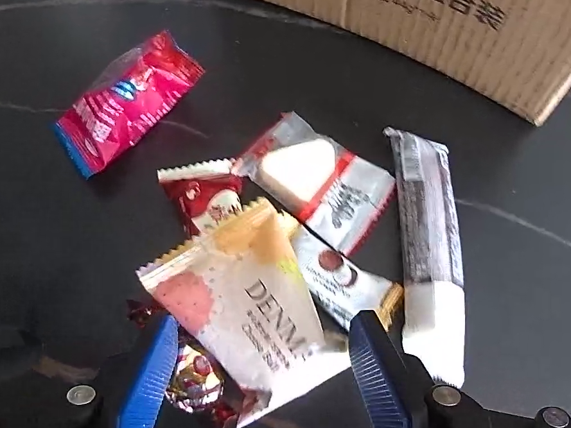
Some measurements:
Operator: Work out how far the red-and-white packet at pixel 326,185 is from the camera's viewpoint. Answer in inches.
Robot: about 6.3 inches
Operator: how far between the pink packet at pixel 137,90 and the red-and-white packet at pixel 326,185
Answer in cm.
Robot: about 9.4 centimeters
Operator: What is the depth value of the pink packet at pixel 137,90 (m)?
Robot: about 0.167 meters
